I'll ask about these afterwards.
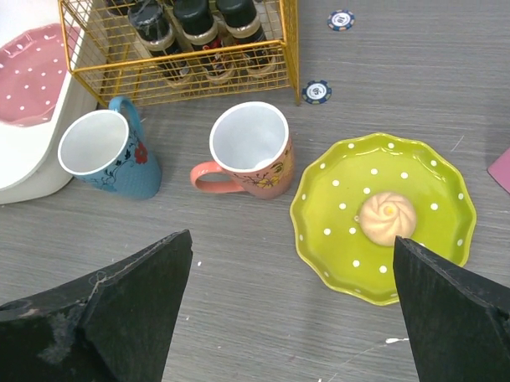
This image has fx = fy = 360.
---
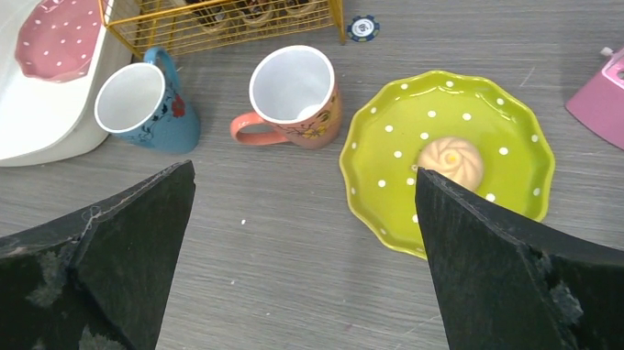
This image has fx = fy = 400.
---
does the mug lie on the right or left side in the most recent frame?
left
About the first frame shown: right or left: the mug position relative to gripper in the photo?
left
